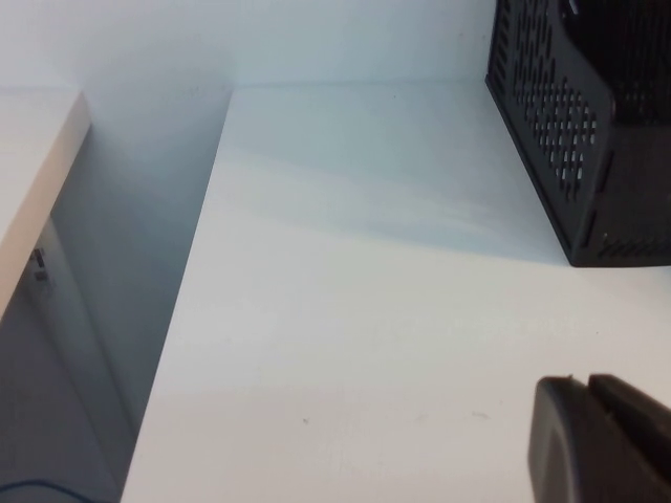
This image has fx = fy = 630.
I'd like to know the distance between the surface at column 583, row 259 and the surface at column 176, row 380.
About 24.8 centimetres
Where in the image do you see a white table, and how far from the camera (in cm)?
column 346, row 346, 34.4 centimetres
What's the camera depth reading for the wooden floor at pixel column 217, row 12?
Wooden floor not visible
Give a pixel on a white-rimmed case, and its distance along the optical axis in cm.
Can't see any white-rimmed case
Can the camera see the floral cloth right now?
No
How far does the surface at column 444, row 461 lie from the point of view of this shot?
About 28.8 centimetres
